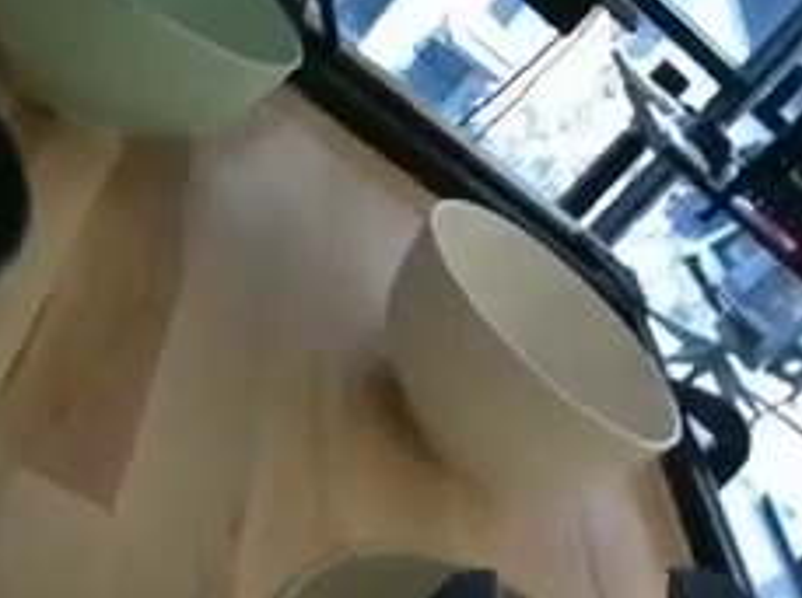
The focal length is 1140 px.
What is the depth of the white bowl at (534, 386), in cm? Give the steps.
Actual size ≈ 12.5 cm
Opposite edges: (407, 261), (617, 471)
Apparent size = sqrt((617 - 407)^2 + (471 - 261)^2) = 297 px
Depth = focal length * actual size / apparent size = 1140 * 12.5 / 297 = 48.0 cm
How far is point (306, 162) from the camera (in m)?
0.644
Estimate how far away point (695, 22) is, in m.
3.891
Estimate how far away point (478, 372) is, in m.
0.457
